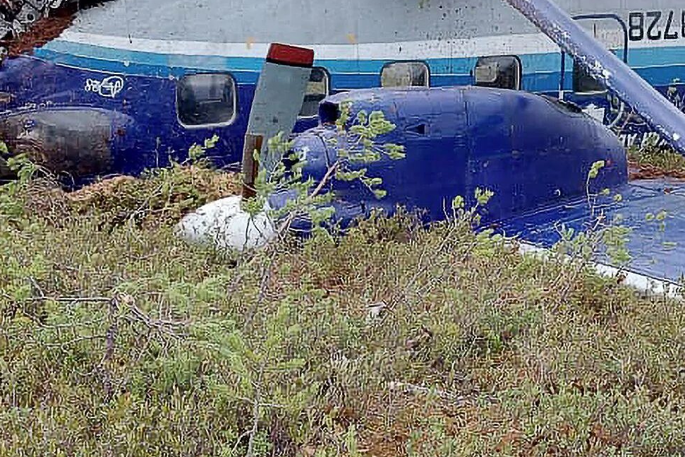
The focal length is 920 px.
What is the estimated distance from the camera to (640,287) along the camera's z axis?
21.0 feet

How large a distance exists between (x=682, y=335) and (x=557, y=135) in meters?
3.42

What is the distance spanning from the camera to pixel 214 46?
31.9 ft

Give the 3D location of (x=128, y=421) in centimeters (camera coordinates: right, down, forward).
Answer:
(-96, 87, 446)

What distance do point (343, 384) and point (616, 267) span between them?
8.50 ft

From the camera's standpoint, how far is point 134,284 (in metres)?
4.86

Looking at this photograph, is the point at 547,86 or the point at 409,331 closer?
the point at 409,331

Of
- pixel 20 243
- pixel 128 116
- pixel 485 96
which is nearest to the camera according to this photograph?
pixel 20 243

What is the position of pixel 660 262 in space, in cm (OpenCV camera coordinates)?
(243, 26, 684)

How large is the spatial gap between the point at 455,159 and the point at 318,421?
3.63 m

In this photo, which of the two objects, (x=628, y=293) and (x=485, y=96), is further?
(x=485, y=96)

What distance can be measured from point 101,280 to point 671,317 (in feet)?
11.8

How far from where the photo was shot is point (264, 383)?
472 centimetres

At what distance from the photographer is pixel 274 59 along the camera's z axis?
26.6 ft

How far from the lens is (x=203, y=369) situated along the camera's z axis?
4988 mm

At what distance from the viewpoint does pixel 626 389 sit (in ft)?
16.4

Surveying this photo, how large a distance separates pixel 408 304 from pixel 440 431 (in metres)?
1.71

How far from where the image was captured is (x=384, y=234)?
301 inches

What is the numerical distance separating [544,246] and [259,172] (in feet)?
7.67

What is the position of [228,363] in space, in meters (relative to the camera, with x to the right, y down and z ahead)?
(-0.52, 0.62, 4.46)

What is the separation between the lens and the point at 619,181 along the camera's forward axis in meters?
8.93

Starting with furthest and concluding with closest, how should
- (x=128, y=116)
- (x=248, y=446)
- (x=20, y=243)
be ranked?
(x=128, y=116) → (x=20, y=243) → (x=248, y=446)
